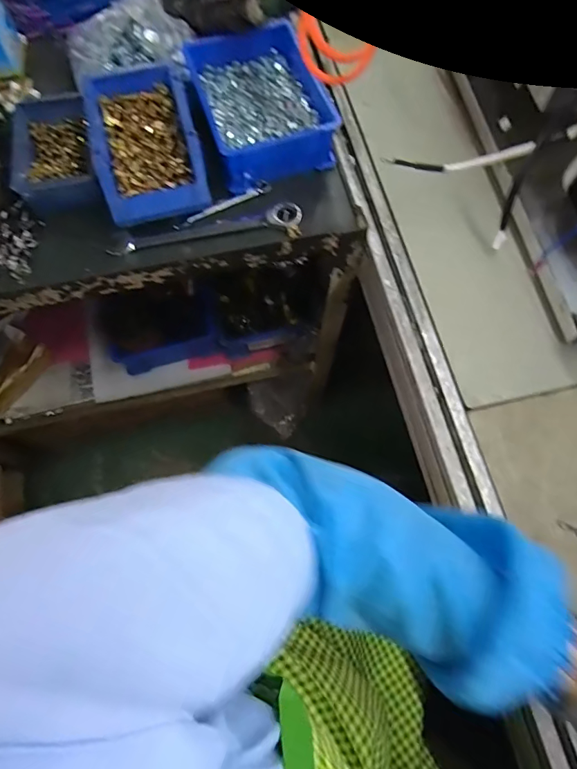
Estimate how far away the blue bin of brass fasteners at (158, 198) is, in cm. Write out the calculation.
Opposite edges: (128, 70), (162, 220)
True size ~ 18.4 cm
Size in the image = sqrt((162 - 128)**2 + (220 - 70)**2) = 154 px
Focal length ~ 450 px
Depth = focal length * true size / size in the image = 450 * 18.4 / 154 = 53.8 cm
